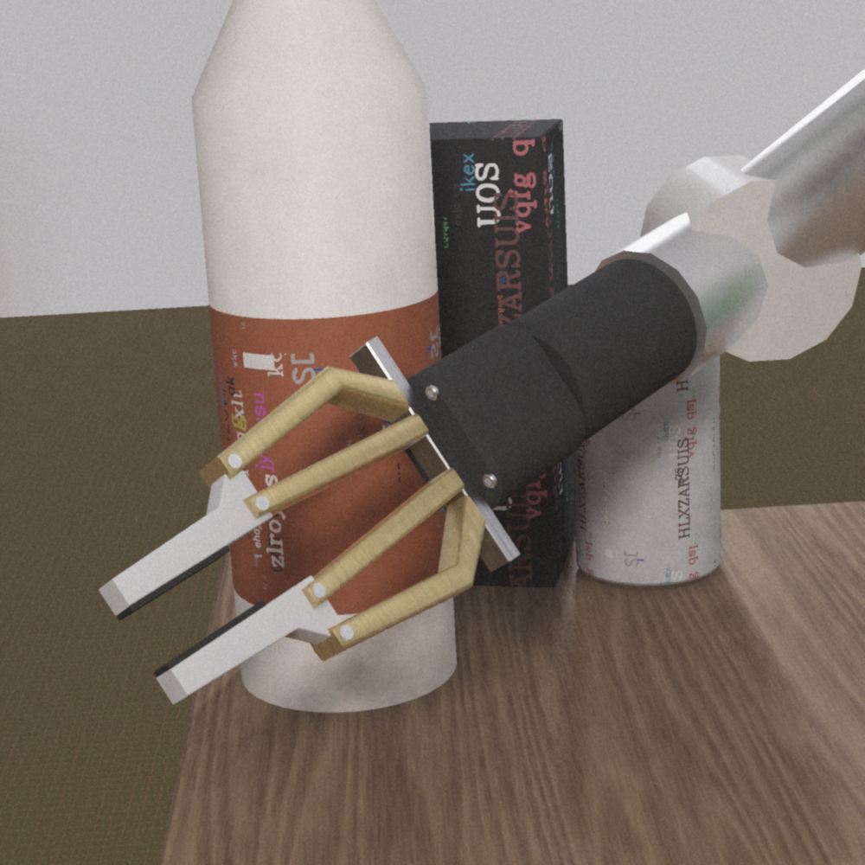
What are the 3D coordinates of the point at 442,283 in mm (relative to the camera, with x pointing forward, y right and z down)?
(775, 4, -65)

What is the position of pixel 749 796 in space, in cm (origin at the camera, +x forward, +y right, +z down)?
(60.6, 10.8, 12.3)

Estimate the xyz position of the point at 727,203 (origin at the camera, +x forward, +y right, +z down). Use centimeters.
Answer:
(66.6, 11.0, -8.5)

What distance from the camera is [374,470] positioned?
2.181 ft

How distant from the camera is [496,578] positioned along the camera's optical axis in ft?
2.652

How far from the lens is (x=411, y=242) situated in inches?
25.82

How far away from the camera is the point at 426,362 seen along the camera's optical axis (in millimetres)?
673

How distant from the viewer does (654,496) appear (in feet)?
2.553

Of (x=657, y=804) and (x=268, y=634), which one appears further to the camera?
(x=657, y=804)

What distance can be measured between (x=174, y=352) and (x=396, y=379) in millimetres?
4117

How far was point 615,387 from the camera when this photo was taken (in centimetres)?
61.5

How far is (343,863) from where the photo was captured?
1.888 ft

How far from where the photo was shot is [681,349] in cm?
64.3

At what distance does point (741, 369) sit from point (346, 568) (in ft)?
12.146

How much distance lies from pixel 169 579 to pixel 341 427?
0.521ft

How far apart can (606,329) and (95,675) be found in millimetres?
2108

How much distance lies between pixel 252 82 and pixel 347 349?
0.330 ft

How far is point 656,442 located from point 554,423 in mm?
184

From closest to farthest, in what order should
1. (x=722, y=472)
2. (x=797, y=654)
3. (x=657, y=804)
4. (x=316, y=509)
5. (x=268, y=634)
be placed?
1. (x=268, y=634)
2. (x=657, y=804)
3. (x=316, y=509)
4. (x=797, y=654)
5. (x=722, y=472)

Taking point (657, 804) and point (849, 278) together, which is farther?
point (849, 278)

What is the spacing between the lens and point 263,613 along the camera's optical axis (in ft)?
1.715

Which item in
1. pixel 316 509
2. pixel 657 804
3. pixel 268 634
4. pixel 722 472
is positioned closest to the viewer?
pixel 268 634

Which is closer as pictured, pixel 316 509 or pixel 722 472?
pixel 316 509
